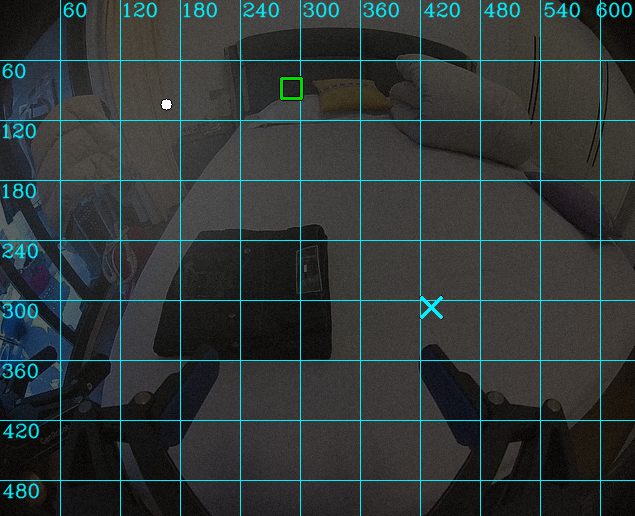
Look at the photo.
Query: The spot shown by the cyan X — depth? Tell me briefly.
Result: About 0.35 metres from the camera.
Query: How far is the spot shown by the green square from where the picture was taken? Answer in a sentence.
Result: I'd estimate 1.44 metres.
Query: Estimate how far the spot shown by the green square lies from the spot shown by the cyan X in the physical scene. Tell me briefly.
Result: roughly 1.83 metres
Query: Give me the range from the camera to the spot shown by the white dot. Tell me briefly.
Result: Looks like 1.32 metres.
